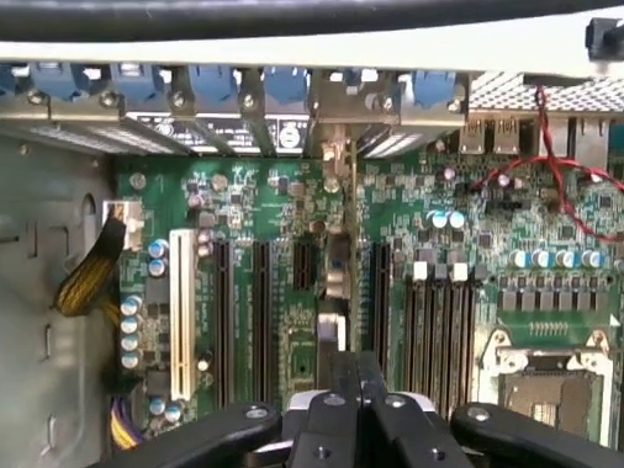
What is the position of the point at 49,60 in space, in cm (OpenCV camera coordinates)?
(-5.4, -3.5, 9.9)

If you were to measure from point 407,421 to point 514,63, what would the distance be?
7.9cm

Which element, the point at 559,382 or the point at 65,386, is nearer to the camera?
the point at 65,386

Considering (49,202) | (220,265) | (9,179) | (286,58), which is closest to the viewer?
(286,58)

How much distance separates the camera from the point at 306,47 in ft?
0.33

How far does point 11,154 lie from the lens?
16.8cm

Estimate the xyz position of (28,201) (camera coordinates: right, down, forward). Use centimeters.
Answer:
(-10.6, -1.2, 18.1)

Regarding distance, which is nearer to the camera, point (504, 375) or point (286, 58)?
point (286, 58)

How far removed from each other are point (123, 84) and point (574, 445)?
0.439 ft

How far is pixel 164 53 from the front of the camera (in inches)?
3.87

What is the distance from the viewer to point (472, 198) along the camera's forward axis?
0.26 m

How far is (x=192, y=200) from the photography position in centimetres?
24.2

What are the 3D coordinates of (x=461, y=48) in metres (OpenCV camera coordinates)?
(0.032, -0.039, 0.102)

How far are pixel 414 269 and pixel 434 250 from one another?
0.078 feet

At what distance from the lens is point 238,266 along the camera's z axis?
25.6cm

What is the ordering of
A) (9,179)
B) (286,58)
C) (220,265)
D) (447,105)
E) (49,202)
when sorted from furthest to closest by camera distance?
(220,265) > (49,202) > (9,179) > (447,105) > (286,58)

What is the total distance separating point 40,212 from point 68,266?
30 mm

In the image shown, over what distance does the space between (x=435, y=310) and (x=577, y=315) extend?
81mm

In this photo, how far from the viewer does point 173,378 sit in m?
0.24

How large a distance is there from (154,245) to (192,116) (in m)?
0.12

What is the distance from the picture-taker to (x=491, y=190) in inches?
10.13

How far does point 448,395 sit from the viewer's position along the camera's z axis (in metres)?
0.26
